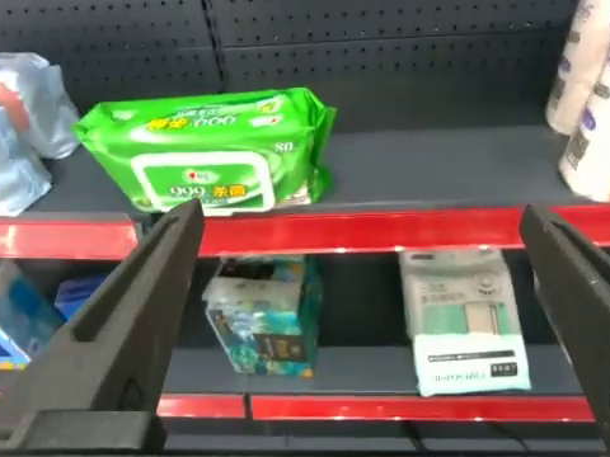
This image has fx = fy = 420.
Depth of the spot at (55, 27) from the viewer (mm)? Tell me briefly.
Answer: It's about 621 mm away.
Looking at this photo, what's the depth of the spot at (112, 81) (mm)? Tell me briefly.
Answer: That's 655 mm.
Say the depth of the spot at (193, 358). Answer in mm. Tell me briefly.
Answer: It's about 748 mm away.
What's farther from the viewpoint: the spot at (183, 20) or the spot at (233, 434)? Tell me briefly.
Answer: Looks like the spot at (233, 434).
